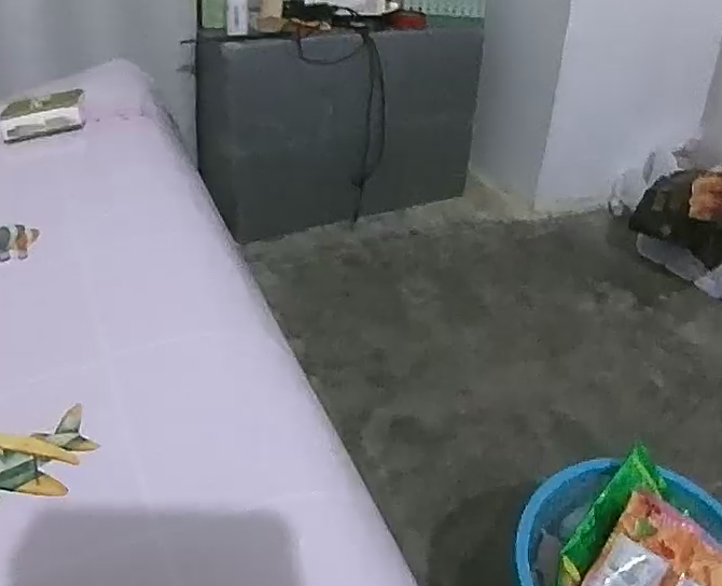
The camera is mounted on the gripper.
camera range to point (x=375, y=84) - 123 cm
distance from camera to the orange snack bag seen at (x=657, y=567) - 51 cm
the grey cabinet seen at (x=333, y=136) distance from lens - 125 cm
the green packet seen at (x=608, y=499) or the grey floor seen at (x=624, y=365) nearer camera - The green packet
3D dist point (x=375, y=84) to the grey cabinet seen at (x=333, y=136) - 13 cm
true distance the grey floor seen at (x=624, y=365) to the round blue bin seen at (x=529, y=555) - 63 cm
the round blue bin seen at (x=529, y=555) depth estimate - 54 cm
